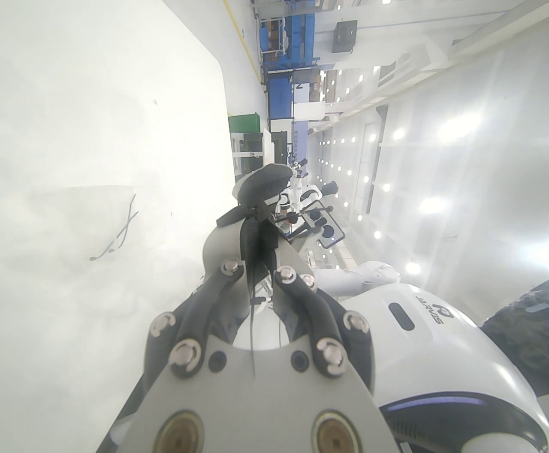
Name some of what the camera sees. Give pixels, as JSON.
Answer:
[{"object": "thin black zip tie", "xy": [251, 318]}]

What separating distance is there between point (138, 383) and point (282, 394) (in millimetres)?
388

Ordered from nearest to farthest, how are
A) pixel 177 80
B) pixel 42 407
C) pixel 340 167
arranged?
pixel 42 407 < pixel 177 80 < pixel 340 167

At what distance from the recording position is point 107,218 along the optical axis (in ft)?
0.85

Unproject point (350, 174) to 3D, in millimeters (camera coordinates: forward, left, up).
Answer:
(6607, -2978, 1737)

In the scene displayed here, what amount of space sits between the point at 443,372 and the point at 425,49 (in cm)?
608.5

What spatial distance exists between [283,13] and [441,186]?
5095mm

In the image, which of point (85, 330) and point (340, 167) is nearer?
point (85, 330)

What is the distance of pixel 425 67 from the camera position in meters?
3.96

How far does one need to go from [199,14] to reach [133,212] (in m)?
2.87

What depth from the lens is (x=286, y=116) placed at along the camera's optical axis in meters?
5.73

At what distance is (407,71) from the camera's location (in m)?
4.29

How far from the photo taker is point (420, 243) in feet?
14.71

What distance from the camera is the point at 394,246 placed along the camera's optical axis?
5156mm

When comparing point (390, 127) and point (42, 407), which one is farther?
point (390, 127)

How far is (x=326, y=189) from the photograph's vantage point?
2.78m

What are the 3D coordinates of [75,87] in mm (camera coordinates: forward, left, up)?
(222, 219, 160)

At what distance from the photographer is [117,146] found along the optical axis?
0.904 feet
